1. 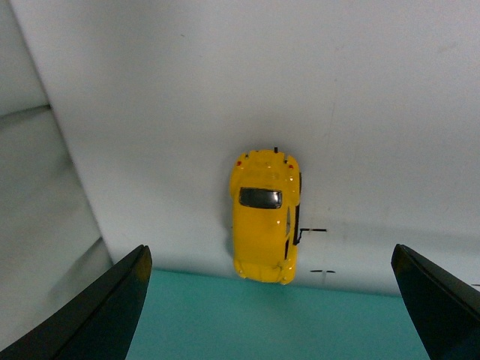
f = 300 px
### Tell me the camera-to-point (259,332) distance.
about 0.212 m

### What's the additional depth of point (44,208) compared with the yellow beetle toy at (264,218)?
about 0.040 m

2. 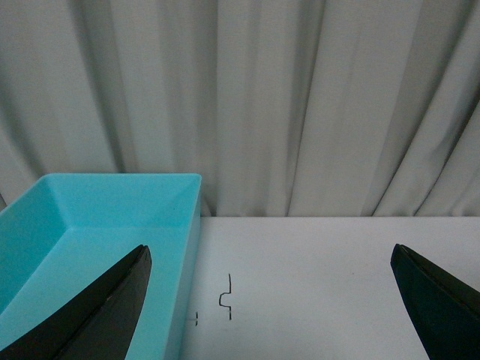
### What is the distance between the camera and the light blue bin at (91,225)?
about 0.493 m

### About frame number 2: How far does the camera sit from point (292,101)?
about 0.420 m

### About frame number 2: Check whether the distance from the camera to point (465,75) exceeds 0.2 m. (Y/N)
Y

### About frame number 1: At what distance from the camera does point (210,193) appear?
about 0.230 m

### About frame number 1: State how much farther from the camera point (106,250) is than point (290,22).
about 0.132 m

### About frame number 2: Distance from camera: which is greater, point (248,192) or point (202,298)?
point (248,192)

